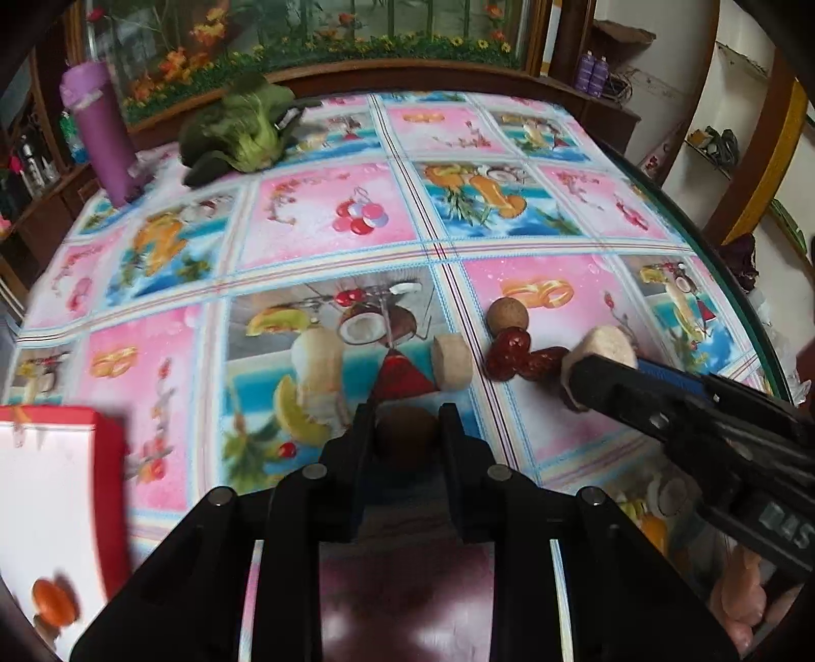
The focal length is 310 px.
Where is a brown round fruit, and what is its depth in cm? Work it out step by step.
Location: (508, 311)
Endpoints: (486, 320), (527, 310)
Span in the image = √((527 - 486)² + (320 - 310)²) = 42 px
Real span ≈ 2.1 cm
Depth = focal length · real span / span in the image = 310 · 2.1 / 42 = 15.5 cm
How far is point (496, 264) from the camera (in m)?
0.186
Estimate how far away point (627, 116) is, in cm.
87.2
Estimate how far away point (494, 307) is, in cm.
15.1
